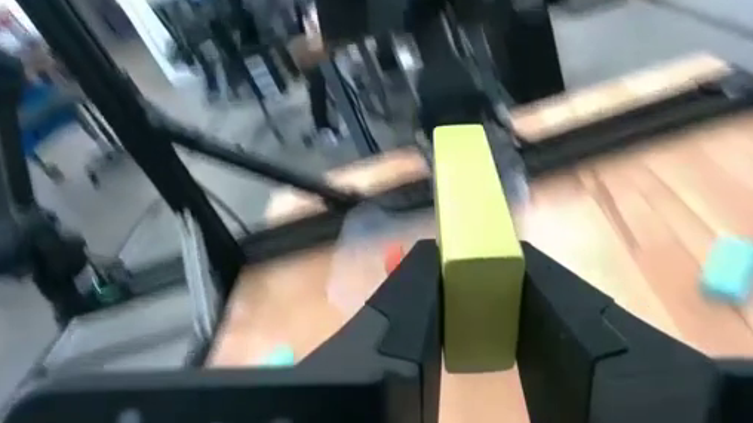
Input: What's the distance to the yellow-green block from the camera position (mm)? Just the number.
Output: 84
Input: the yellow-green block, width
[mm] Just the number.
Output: 15
